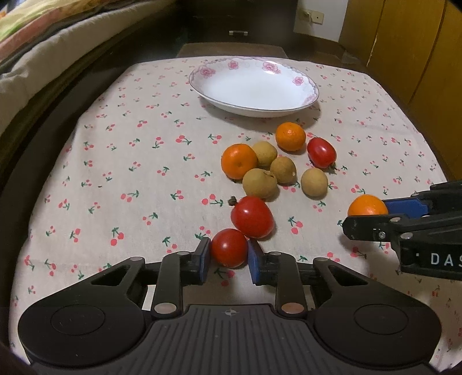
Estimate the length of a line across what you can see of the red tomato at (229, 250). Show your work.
Actual span ≈ 2.8 cm
Edges: (229, 228), (229, 267)
Span in the image = 267 - 228 = 39 px
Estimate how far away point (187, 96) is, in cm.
29.4
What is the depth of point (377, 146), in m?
0.255
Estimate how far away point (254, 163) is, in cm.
19.9
